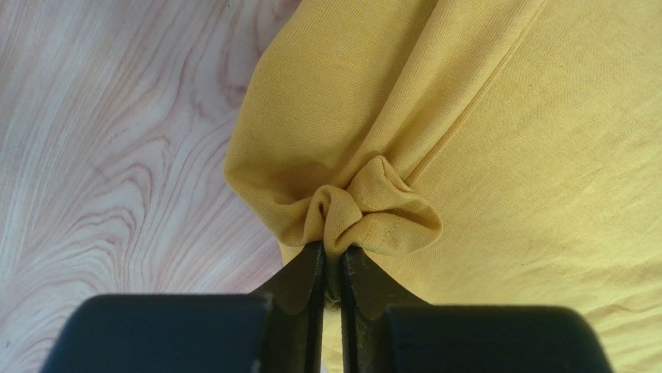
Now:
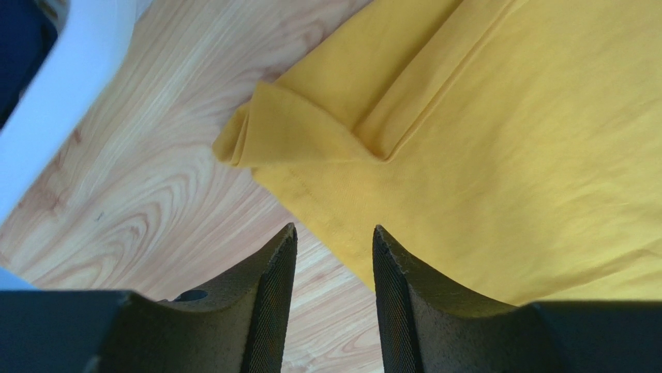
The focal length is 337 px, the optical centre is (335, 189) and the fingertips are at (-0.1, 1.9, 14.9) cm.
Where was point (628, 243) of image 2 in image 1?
[595, 303]
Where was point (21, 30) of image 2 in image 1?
out of view
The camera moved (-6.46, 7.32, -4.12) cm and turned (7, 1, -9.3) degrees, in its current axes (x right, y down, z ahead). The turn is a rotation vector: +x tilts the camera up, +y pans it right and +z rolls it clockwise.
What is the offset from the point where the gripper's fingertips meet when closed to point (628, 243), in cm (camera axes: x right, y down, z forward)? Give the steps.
Match in image 1: (595, 303)
Lens distortion: small
Without the rotation = (595, 303) rotated by (-7, -1, 9.3) degrees = (575, 392)
Parallax in y = 392 - 243 = 149 px
Pixels from centre = 392 - 189 = 203 px
Depth = (focal length * move down - pixels from centre * move ahead) / parallax = (337 * 7.32 - 203 * (-4.12)) / 149 = (2466.84 - (-836.36)) / 149 = 3303.2 / 149 = 22.2 cm
Right of the camera ~ 19.6 cm
Down from the camera ~ 3.6 cm
Offset = (right, down, depth) - fingertips = (19.6, 3.6, 22.2) - (-0.1, 1.9, 14.9) = (19.7, 1.7, 7.3) cm
Would the fingertips close on that exact spot? no
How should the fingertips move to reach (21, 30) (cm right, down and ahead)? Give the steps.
Match in image 1: out of view, so can't triangulate
Depth by eye ~ 16.5 cm
Right of the camera ~ -15.5 cm
Down from the camera ~ -7.9 cm
Offset = (right, down, depth) - fingertips = (-15.5, -7.9, 16.5) - (-0.1, 1.9, 14.9) = (-15.4, -9.8, 1.6) cm
Would the fingertips close on that exact spot? no
